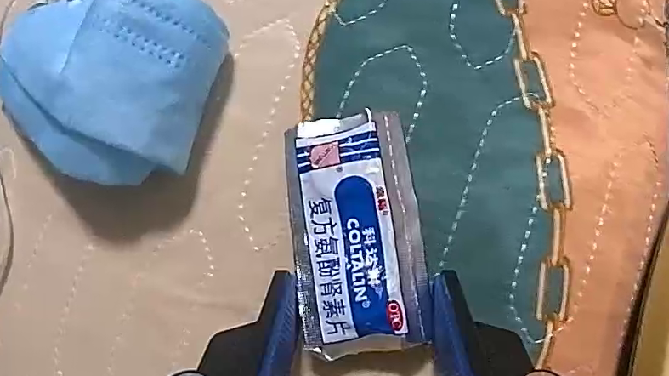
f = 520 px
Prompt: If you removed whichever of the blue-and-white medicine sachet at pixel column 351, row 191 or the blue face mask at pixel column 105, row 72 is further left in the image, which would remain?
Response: The blue-and-white medicine sachet.

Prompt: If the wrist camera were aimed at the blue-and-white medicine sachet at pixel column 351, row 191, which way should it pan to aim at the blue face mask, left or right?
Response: Left.

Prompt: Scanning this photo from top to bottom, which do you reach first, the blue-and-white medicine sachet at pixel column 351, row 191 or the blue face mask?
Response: The blue face mask.

